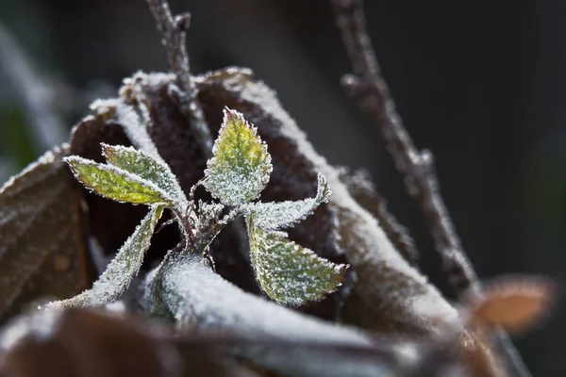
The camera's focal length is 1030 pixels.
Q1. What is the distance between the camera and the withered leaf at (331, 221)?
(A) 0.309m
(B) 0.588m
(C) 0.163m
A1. C

